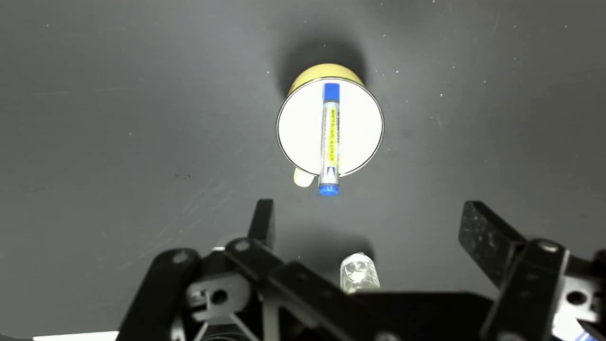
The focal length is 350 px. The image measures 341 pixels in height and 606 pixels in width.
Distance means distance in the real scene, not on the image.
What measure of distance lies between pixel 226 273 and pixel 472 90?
1.170ft

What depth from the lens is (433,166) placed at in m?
0.42

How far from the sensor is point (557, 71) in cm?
36.4

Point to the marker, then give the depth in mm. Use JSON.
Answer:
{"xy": [331, 137], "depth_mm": 289}

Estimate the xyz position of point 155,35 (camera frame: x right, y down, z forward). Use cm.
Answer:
(-15.3, -14.0, 35.6)

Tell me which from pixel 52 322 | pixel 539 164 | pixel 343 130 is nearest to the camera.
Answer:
pixel 343 130

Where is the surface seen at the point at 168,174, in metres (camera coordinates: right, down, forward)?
(-0.170, 0.003, 0.435)

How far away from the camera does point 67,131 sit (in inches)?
16.11

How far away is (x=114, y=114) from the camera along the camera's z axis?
15.69 inches

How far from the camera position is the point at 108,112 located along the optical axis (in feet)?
1.30

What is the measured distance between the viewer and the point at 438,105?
0.38m

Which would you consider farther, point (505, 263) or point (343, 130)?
point (343, 130)

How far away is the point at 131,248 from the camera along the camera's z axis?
0.49 metres

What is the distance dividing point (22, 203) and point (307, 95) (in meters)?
0.42

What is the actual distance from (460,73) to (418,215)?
7.29 inches

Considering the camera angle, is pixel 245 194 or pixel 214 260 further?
pixel 245 194

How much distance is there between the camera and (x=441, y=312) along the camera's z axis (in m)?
0.09

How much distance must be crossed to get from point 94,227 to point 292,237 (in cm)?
27.2
